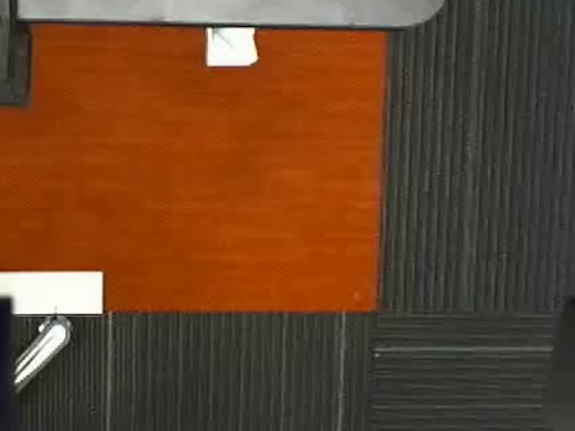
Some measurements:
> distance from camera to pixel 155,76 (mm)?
About 1141 millimetres.
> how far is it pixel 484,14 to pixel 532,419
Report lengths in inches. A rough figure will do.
Just about 20 inches.
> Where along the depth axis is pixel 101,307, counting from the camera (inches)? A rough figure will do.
46 inches from the camera.
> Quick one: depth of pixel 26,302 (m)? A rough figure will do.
Roughly 1.13 metres from the viewpoint.
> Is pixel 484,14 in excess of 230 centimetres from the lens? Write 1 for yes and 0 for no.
0
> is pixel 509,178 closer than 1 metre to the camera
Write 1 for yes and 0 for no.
0
